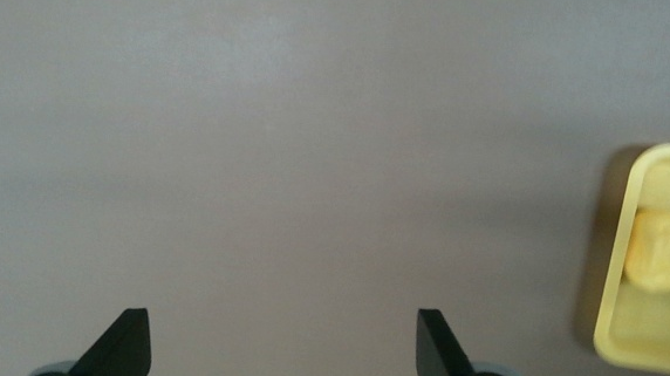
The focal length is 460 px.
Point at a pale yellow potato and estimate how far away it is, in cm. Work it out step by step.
Position in the image: (654, 262)
Edges: (654, 210), (654, 292)
Apparent size = 292 - 210 = 82 px
True size ~ 9.0 cm
Distance from the camera = focal length * true size / apparent size = 460 * 9.0 / 82 = 50.5 cm
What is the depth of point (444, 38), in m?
0.517
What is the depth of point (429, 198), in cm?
55.1
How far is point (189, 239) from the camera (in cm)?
61.7
